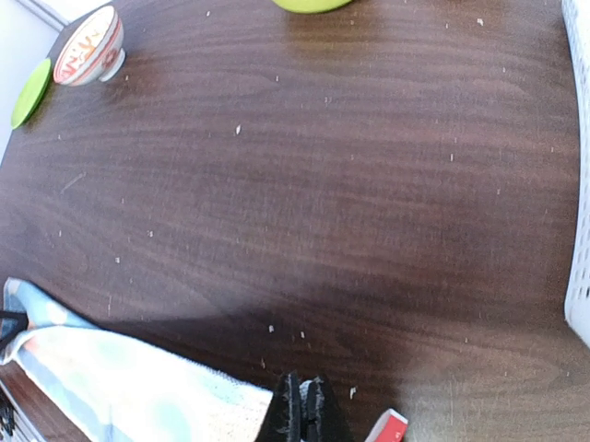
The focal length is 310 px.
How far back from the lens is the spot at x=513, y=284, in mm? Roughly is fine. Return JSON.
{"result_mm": 156}

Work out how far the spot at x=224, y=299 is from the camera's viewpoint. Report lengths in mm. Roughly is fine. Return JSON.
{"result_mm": 209}

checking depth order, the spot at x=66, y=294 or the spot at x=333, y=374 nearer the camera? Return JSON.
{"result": "spot at x=333, y=374"}

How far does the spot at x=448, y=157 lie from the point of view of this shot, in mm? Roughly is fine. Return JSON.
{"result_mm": 184}

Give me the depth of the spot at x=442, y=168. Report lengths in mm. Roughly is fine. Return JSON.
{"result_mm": 184}

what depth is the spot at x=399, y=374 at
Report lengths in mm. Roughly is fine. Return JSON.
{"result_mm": 165}

